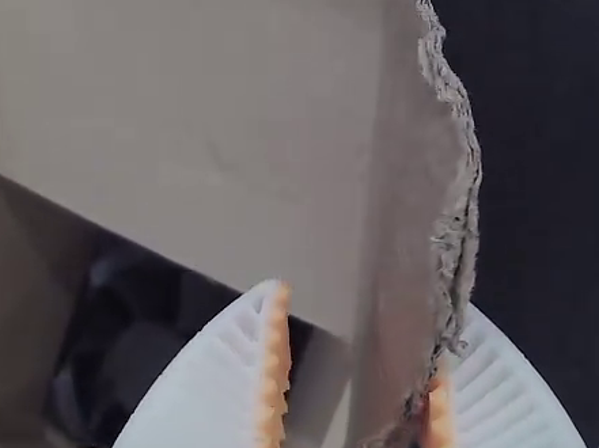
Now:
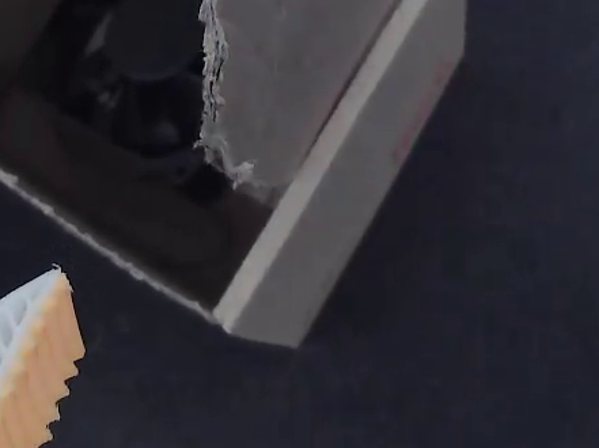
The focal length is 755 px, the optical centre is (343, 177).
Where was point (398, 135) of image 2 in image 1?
out of view
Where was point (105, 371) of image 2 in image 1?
out of view
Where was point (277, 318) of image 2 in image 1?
out of view
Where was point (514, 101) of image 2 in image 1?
hidden
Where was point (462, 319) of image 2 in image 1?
out of view
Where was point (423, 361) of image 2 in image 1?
out of view
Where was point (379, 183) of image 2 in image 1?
out of view
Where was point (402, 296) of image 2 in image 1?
out of view
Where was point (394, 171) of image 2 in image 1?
out of view
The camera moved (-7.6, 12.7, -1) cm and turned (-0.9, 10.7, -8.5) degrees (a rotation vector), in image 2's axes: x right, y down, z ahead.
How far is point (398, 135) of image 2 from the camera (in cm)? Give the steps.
Same point in image 1: out of view, so can't triangulate
Depth by eye: about 24.9 cm
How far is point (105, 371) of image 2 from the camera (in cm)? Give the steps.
Same point in image 1: out of view, so can't triangulate
Depth by eye: about 27.1 cm
